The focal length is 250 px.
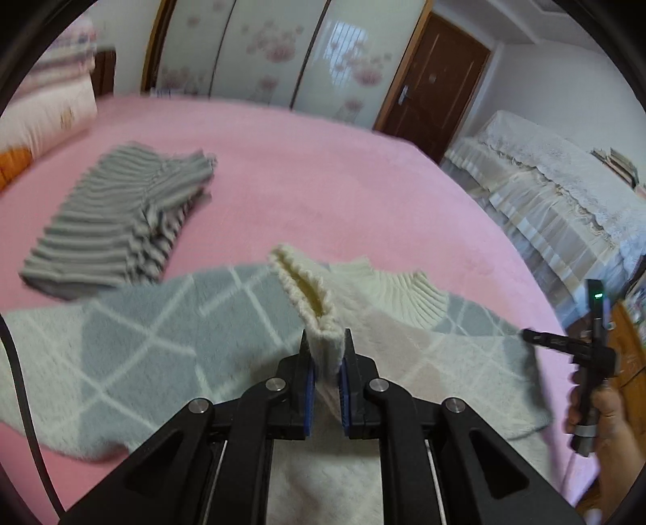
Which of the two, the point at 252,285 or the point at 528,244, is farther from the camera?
the point at 528,244

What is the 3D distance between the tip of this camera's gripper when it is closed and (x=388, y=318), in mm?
129

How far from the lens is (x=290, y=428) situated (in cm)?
6.3

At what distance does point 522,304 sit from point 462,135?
2719 millimetres

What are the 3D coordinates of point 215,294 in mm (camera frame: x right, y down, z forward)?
(-91, 18, 199)

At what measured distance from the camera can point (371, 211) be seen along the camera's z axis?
0.437 m

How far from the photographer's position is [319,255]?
0.985ft

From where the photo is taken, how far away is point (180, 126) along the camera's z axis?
58.0 centimetres

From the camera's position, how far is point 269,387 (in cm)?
7.5

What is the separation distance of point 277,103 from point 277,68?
30.9cm

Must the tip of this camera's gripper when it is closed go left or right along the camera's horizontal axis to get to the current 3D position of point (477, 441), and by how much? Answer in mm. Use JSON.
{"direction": "right", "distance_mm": 44}

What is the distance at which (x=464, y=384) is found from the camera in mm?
208

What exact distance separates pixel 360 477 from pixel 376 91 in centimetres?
219.0

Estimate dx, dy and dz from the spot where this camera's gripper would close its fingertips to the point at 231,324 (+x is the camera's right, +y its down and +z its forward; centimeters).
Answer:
(-7.2, 0.6, 5.6)

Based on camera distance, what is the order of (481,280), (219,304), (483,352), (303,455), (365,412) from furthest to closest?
(481,280)
(483,352)
(219,304)
(303,455)
(365,412)

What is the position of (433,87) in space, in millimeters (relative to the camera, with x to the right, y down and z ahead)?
(1215, -2033, 1956)

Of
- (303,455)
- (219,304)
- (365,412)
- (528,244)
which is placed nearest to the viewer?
(365,412)

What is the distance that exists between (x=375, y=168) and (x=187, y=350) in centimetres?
67.2

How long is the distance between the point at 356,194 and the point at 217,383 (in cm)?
42.3

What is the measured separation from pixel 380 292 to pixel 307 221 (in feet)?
0.493

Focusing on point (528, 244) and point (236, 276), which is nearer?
point (236, 276)

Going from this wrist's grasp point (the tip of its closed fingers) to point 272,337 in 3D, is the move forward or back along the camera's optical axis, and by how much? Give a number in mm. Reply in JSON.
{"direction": "forward", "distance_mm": 61}

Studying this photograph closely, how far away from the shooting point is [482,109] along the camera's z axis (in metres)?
1.883

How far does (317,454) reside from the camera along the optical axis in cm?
13.8

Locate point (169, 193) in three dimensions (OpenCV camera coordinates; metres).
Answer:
(-0.174, -0.091, 0.236)

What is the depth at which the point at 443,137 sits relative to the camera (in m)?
2.375

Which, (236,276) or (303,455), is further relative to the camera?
(236,276)
